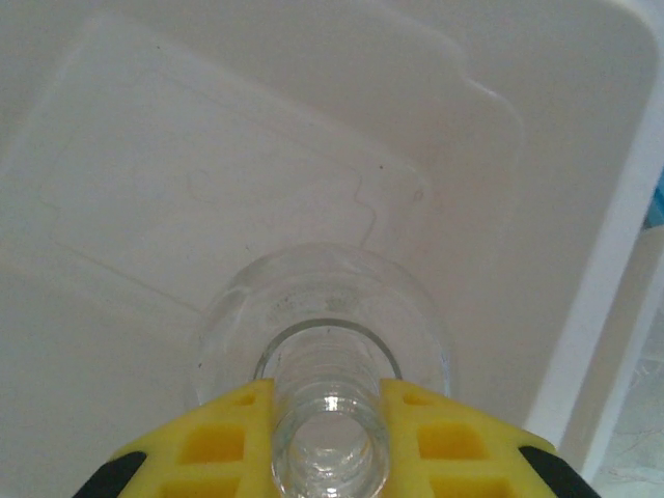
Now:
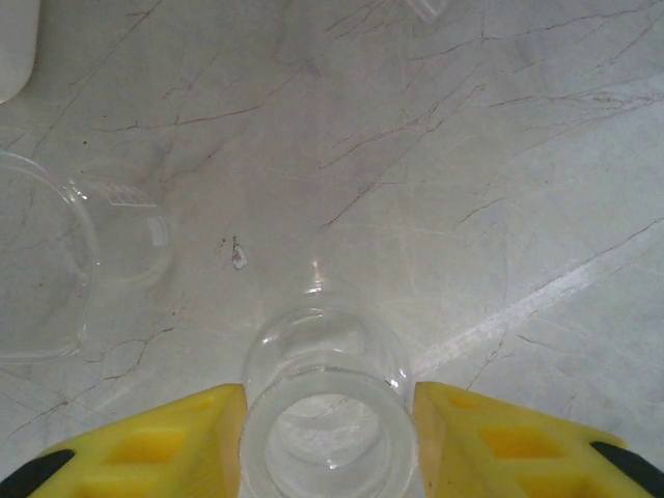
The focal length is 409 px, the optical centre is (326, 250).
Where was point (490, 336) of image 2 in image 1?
out of view
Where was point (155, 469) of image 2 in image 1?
on the gripper
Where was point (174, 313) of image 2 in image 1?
out of view
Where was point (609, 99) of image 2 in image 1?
[616, 473]
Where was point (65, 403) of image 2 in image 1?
out of view
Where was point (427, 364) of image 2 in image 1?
out of view
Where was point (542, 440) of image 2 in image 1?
on the gripper
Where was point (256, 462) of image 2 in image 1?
moved
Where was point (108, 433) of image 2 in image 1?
on the gripper
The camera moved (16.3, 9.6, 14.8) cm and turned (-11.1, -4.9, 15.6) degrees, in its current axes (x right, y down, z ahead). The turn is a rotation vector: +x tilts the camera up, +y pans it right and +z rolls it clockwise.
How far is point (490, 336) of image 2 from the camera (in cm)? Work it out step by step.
Same point in image 1: out of view, so can't triangulate
Estimated depth: about 15.5 cm
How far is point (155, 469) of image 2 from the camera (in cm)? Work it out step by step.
Same point in image 1: it moves with the camera, so can't triangulate
Estimated depth: about 5.8 cm
